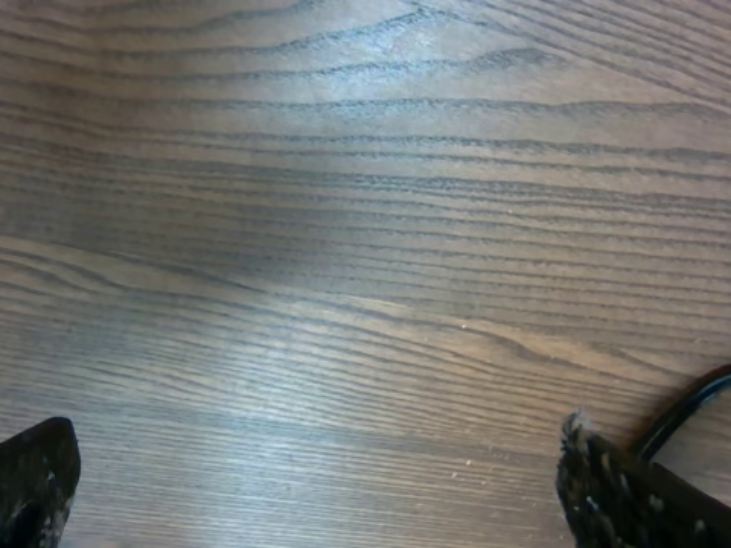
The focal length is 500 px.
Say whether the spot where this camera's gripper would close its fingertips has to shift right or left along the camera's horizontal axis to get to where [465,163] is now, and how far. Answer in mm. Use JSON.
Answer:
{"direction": "right", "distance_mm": 51}

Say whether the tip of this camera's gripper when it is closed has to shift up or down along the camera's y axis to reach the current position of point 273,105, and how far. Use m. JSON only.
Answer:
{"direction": "up", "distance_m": 0.099}

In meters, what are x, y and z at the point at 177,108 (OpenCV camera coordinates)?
(-0.072, -0.063, 0.182)

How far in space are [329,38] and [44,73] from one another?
4.11 inches

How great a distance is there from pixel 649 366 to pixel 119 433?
0.278 m

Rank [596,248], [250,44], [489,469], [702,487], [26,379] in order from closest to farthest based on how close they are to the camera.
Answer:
[250,44] < [26,379] < [596,248] < [489,469] < [702,487]

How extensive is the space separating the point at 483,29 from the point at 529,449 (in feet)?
0.719

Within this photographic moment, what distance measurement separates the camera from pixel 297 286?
21.9 centimetres

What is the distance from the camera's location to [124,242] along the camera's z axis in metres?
0.196

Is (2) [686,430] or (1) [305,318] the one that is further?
(2) [686,430]

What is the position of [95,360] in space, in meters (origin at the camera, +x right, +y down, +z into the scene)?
(-0.122, 0.039, 0.212)

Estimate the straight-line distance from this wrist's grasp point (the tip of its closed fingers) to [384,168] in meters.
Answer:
0.138

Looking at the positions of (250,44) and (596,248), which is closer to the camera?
(250,44)

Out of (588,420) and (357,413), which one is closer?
(357,413)

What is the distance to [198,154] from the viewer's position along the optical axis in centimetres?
19.0

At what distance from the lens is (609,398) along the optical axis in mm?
283

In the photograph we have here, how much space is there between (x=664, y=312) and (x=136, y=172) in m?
0.264

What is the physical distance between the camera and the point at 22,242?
18.8 cm

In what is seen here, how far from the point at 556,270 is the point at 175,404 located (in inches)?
7.59

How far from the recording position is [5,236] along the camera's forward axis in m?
0.185

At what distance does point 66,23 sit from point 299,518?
257 mm

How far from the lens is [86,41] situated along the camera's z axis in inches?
6.60

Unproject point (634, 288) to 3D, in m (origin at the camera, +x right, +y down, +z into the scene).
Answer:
(0.134, 0.007, 0.257)

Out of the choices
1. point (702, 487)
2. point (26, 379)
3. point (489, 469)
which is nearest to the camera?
point (26, 379)

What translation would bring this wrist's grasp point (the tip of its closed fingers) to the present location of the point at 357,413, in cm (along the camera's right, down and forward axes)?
(0.4, 3.7, 15.7)

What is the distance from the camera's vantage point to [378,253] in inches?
8.72

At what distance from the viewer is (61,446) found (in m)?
0.086
